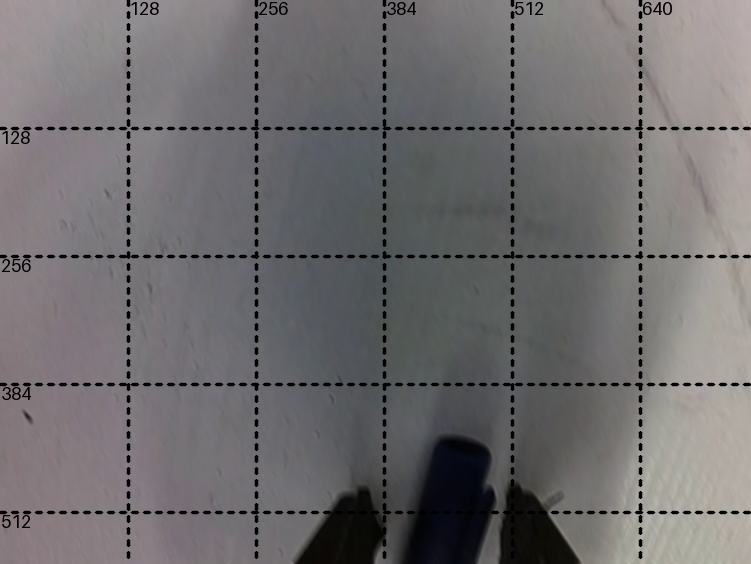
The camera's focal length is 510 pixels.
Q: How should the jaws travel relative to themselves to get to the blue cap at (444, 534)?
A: 0.000 metres to the left / 0.002 metres down / 0.004 metres back
